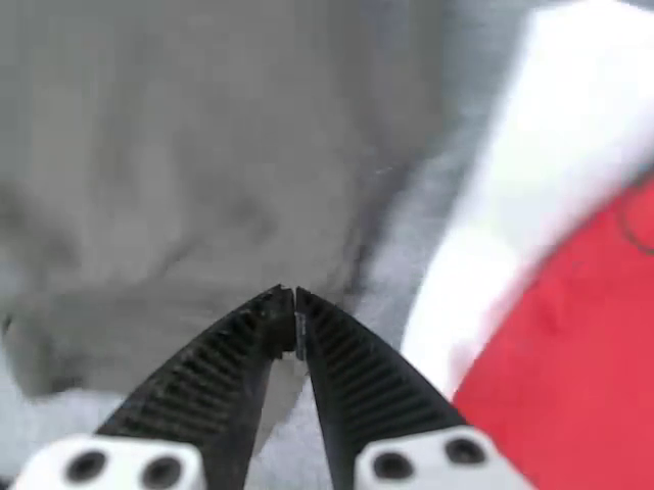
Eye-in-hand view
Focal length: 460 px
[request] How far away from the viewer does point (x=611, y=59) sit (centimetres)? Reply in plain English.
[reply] Maybe 11.5 centimetres.
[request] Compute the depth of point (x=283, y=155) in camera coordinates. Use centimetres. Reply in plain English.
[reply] Approximately 15.0 centimetres.
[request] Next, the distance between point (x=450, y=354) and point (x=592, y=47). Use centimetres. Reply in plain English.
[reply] approx 10.2 centimetres
